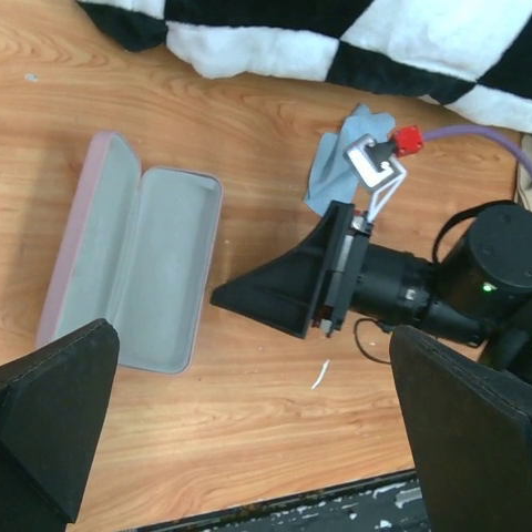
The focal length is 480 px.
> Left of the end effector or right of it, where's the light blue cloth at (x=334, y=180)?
right
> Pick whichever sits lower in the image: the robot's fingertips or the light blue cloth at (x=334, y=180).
The robot's fingertips
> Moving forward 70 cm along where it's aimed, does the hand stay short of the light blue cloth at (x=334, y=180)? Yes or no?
No
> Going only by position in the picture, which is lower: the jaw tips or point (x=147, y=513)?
Point (x=147, y=513)
